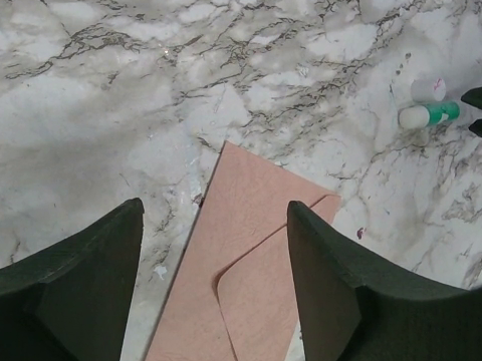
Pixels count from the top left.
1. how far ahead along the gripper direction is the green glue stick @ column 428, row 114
Estimated 15.7 cm.
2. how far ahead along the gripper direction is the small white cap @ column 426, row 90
Estimated 17.5 cm.
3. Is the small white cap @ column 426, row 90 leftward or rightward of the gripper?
From what I can see, right.
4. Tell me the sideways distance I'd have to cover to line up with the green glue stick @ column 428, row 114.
17.0 cm right, roughly.
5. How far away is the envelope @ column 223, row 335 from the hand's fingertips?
The gap is 14.1 cm.
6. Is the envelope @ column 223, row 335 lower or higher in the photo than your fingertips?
In the photo, the envelope @ column 223, row 335 appears lower than the fingertips.
